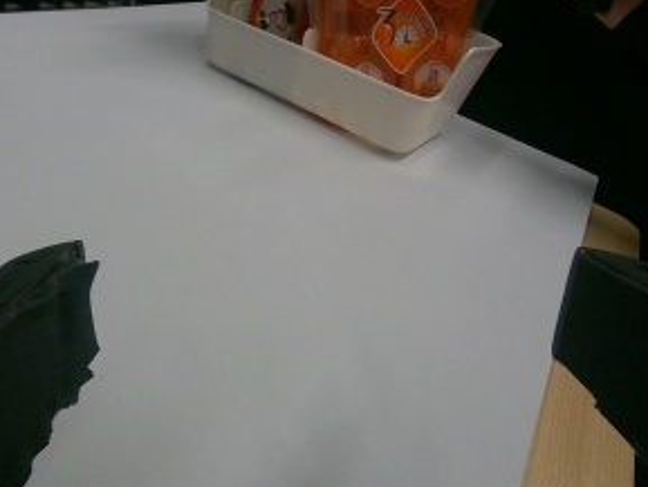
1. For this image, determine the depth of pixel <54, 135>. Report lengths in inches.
11.1 in.
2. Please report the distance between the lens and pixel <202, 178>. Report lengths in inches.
11.6 in.
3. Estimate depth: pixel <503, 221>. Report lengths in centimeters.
37.7 cm.
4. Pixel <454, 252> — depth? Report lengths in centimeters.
31.9 cm.
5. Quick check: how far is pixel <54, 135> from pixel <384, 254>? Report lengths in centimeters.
21.2 cm.
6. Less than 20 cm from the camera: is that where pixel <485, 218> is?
Nope.
